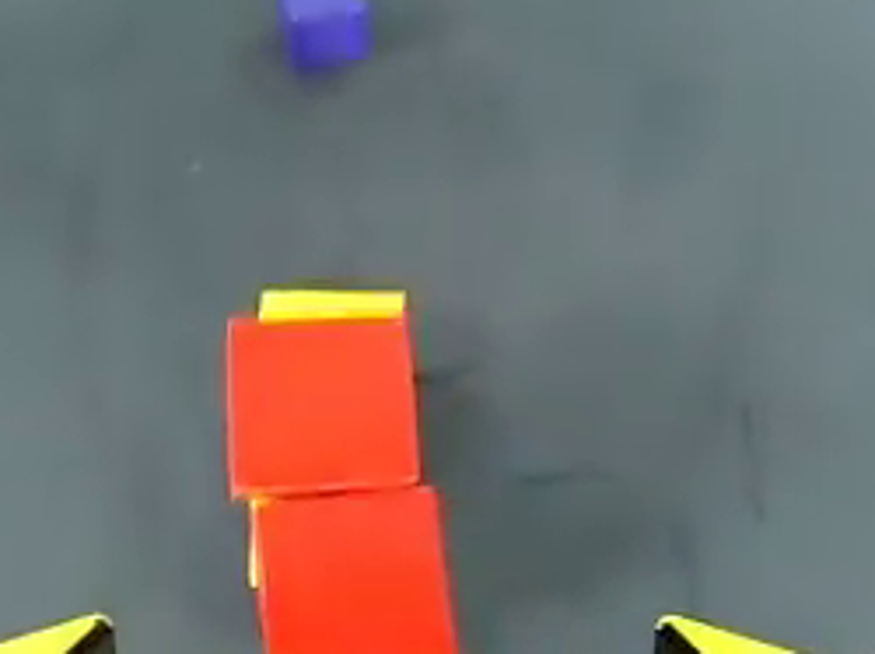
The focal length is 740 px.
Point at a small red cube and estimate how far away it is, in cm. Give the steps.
Location: (355, 603)
Edges: (262, 596), (446, 578)
Size in pixels = √((446 - 262)² + (596 - 578)²) = 185 px
Real size ≈ 3.0 cm
Depth = focal length × real size / size in pixels = 740 × 3.0 / 185 = 12.0 cm
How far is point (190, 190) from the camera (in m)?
0.256
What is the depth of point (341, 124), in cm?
26.8
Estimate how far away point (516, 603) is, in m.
0.228
